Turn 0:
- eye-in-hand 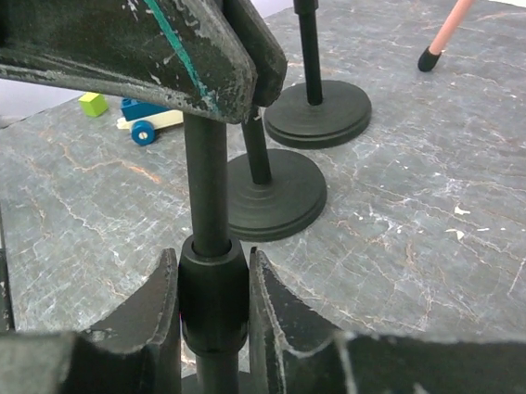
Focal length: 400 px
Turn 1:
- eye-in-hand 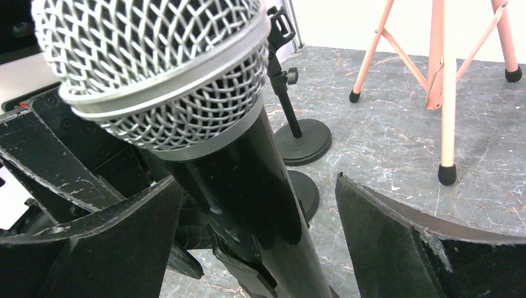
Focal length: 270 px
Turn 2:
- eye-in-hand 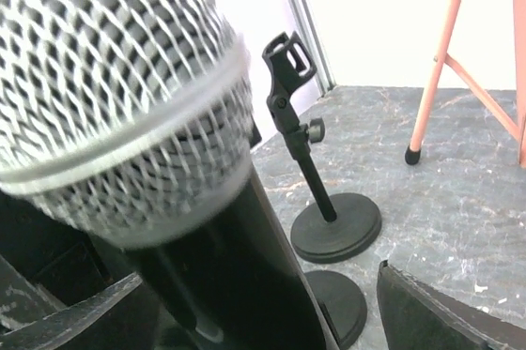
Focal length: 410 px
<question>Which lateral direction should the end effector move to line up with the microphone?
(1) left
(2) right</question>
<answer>1</answer>
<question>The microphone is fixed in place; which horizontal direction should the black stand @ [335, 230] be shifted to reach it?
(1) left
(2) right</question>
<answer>1</answer>
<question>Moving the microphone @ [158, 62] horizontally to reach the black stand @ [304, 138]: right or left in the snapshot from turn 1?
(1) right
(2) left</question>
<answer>1</answer>
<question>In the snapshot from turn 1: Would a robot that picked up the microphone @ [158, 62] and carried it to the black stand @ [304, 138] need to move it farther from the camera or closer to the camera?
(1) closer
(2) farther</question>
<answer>2</answer>
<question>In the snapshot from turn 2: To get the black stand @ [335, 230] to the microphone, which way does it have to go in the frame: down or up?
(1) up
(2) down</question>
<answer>1</answer>
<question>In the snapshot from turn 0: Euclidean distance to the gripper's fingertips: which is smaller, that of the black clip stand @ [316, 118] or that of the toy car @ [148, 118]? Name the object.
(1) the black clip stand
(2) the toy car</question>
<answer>1</answer>
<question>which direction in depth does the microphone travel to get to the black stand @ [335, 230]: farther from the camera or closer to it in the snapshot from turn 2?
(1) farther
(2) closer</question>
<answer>1</answer>
